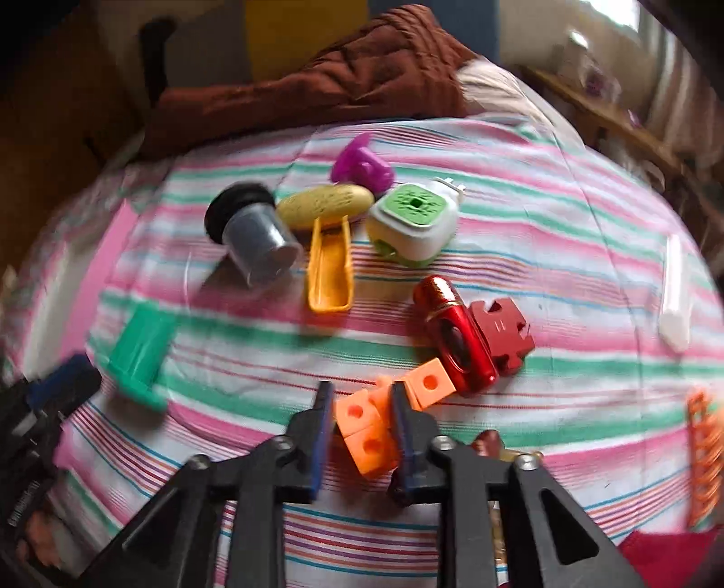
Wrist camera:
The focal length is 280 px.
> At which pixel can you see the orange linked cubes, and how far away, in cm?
(369, 434), 11 centimetres
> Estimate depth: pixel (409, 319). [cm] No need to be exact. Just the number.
17
